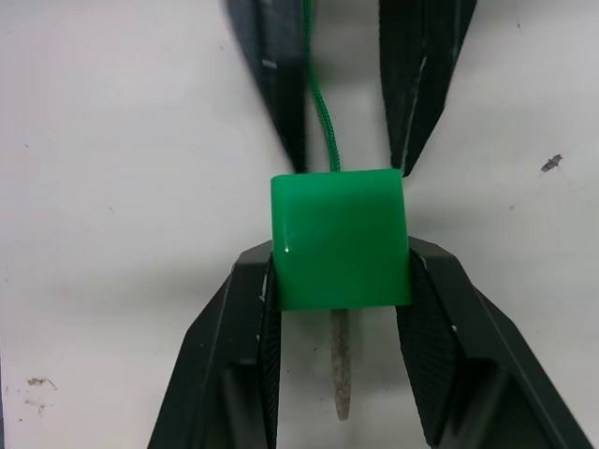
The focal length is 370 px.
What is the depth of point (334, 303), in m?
0.076
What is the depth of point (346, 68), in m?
0.110
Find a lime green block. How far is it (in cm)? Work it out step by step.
Location: (340, 236)
Edge pixels: (336, 172), (344, 307)
Size in the image = sqrt((344 - 336)^2 + (307 - 172)^2) = 135 px
Real size ≈ 2.9 cm
Distance from the camera = focal length * real size / size in the image = 370 * 2.9 / 135 = 7.9 cm
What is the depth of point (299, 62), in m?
0.077
